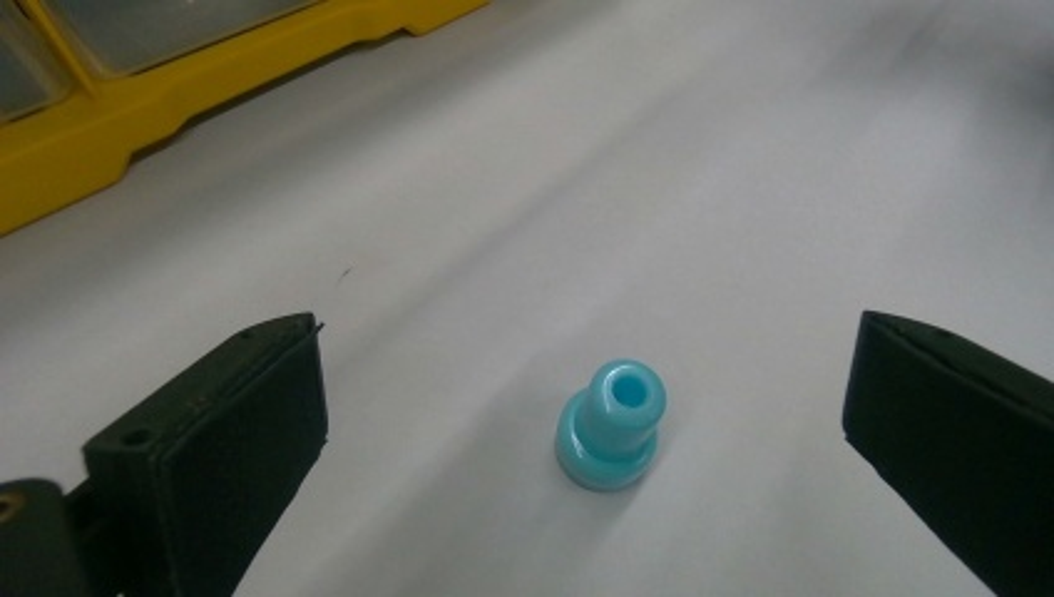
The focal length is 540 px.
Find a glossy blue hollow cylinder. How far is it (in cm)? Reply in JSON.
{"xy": [612, 414], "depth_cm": 11.9}
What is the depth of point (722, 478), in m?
0.149
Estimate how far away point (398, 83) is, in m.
0.235
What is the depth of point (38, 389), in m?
0.147
